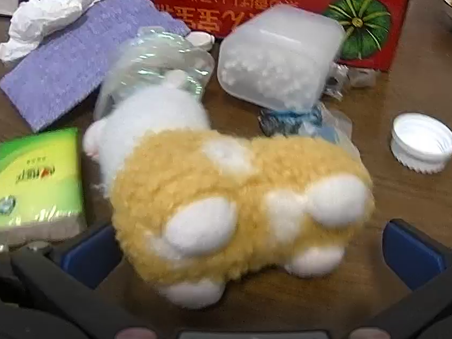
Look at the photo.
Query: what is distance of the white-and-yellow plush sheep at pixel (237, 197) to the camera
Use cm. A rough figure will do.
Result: 13 cm
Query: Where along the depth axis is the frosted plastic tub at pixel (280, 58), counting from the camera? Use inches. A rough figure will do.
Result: 9 in
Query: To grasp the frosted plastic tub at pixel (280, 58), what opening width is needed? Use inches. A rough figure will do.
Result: 3 in
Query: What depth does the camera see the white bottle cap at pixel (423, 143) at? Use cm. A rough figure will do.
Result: 23 cm
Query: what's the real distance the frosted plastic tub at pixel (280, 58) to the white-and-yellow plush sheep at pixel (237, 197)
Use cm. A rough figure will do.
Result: 12 cm
